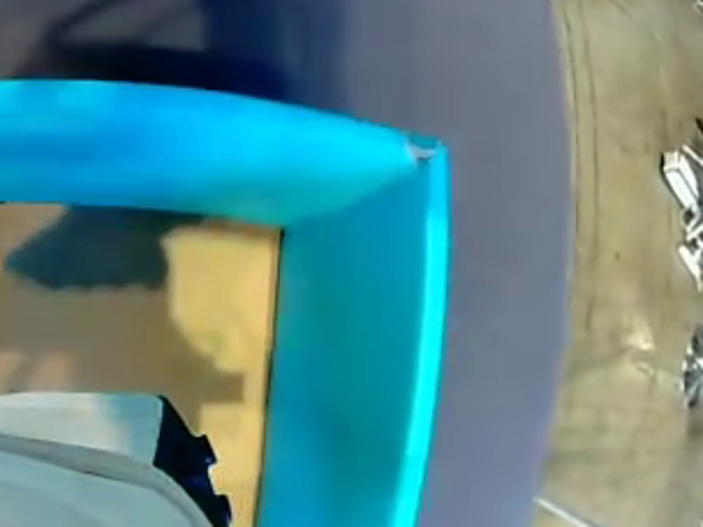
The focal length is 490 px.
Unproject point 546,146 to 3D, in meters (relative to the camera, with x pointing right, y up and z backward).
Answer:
(0.156, 0.096, -0.358)

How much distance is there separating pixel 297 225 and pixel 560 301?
0.751ft

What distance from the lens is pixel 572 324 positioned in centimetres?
147.7

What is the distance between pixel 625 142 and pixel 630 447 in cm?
117.1

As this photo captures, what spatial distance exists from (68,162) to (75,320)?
10.0cm

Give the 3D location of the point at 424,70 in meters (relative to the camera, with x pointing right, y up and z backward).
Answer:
(0.054, 0.130, -0.311)

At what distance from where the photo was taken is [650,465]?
1.79 metres

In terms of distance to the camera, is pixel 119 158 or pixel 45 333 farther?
pixel 45 333

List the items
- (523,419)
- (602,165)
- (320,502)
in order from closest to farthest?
(320,502) → (523,419) → (602,165)

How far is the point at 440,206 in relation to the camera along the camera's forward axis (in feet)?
0.45

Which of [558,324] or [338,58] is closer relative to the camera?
[338,58]

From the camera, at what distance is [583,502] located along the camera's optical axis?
154.6cm

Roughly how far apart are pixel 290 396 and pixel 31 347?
132 mm

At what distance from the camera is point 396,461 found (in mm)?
136

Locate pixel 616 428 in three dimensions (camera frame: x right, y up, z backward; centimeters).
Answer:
(105.6, -55.8, -161.9)

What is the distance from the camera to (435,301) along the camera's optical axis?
136 millimetres

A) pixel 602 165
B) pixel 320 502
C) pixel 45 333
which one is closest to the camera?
pixel 320 502

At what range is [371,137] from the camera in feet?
0.43

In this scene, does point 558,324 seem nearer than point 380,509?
No

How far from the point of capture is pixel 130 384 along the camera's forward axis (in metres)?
0.22

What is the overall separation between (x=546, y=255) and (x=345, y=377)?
0.24m

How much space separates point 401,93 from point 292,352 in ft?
0.59

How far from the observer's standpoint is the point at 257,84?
26.3cm
